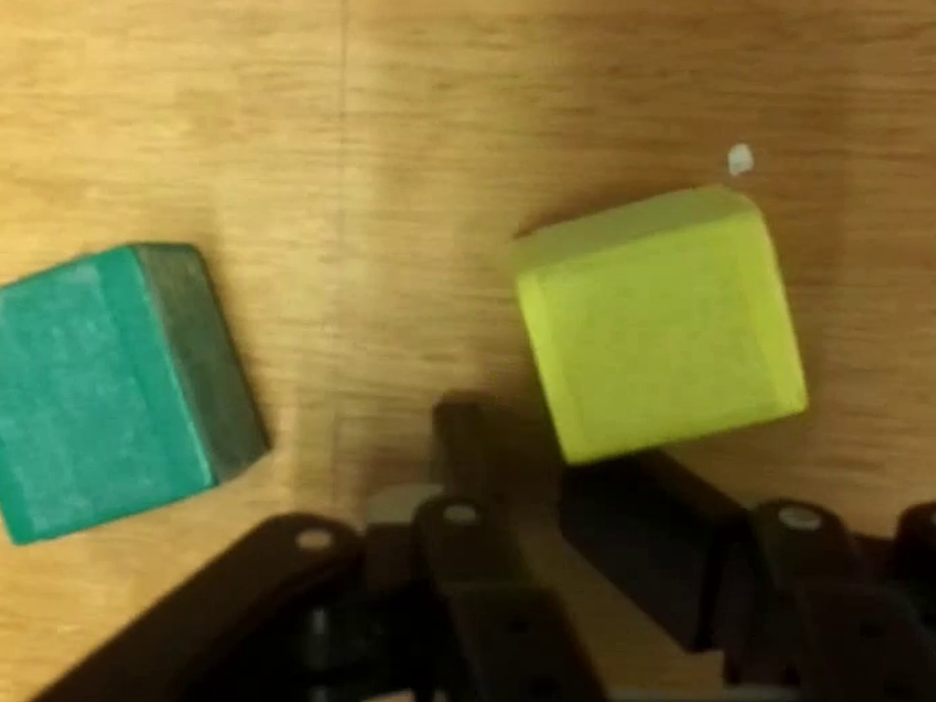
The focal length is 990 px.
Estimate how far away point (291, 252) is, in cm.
17.4
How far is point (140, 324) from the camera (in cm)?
15.1
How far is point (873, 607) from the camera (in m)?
0.100
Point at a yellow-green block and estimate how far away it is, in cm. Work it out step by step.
Position in the image: (667, 331)
Opposite edges: (532, 354), (785, 291)
Span in pixels = √((785 − 532)² + (354 − 291)²) = 261 px
True span ≈ 3.4 cm
Depth = focal length × true span / span in pixels = 990 × 3.4 / 261 = 12.9 cm
